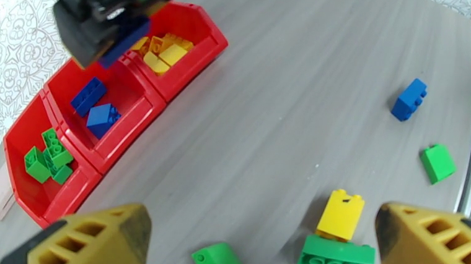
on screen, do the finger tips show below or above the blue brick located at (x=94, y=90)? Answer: Below.
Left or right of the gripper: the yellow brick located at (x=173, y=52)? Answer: Left.
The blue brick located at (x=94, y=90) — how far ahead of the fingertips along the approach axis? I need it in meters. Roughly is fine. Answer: Approximately 0.25m.
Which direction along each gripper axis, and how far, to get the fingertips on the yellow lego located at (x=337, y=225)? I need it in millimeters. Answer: Right by 66mm, down by 99mm, forward by 62mm.
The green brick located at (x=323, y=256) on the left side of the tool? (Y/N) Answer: N.
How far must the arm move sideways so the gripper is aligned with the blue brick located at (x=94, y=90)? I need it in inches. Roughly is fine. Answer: Left by 10in.
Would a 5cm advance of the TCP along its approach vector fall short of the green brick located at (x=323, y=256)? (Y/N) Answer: N.
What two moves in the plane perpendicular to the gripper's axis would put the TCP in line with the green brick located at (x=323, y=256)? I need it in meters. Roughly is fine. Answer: Right by 0.05m, down by 0.11m.
